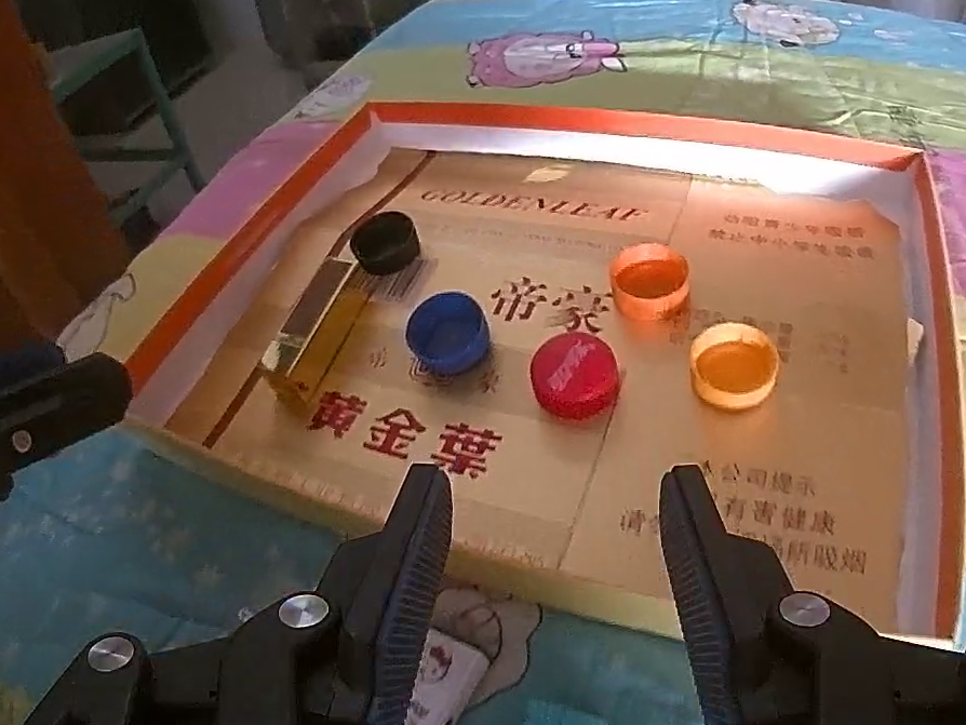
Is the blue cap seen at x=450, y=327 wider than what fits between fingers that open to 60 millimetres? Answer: No.
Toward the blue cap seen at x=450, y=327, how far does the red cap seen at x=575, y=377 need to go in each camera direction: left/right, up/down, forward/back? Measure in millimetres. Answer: 46 left, then 16 up, then 23 forward
